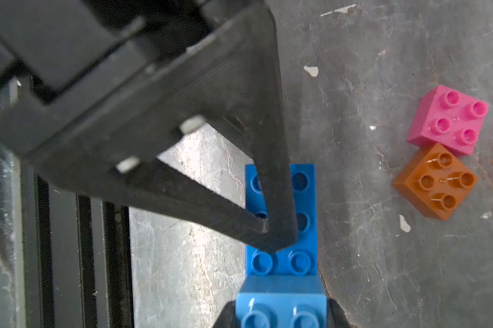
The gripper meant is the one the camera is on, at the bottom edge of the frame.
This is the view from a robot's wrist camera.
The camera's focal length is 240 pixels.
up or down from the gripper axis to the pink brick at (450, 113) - up
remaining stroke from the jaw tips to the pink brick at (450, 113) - 3 inches
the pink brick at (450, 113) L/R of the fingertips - right
